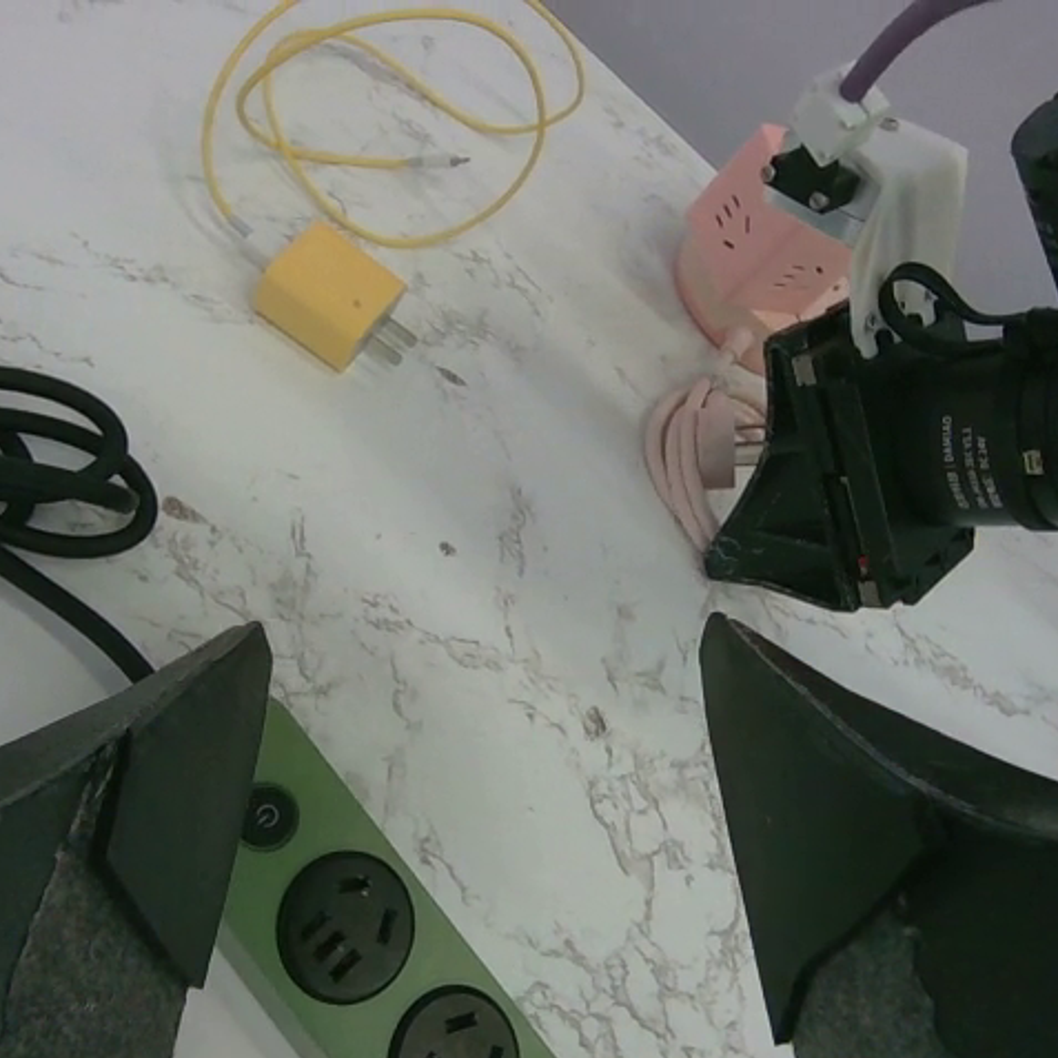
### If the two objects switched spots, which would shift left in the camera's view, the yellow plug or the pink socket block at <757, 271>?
the pink socket block

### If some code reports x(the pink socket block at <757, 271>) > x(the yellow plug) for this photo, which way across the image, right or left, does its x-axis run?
right

